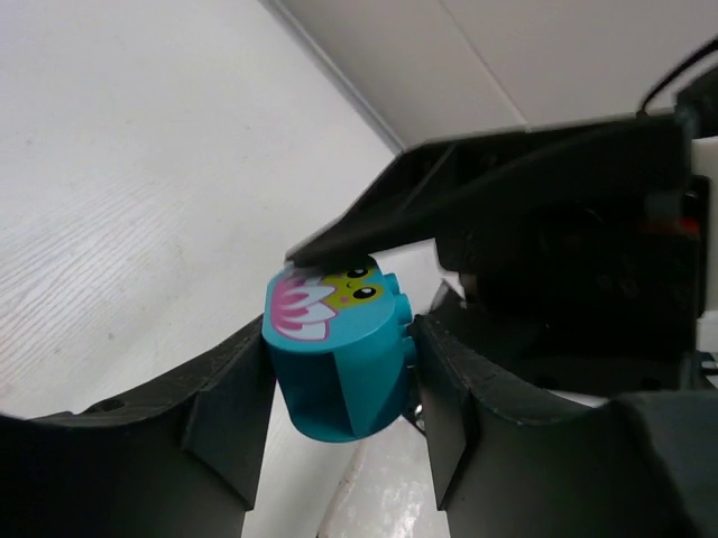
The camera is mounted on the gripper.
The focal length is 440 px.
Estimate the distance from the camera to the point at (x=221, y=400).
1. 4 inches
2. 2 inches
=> 1
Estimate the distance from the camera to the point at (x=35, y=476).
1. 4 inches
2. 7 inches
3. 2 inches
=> 3
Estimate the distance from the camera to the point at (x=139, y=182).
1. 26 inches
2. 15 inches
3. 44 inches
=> 2
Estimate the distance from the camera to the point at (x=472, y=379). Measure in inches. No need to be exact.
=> 3 inches
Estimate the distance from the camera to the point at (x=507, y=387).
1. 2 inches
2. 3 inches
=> 2
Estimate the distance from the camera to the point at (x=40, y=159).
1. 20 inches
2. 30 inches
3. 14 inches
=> 3
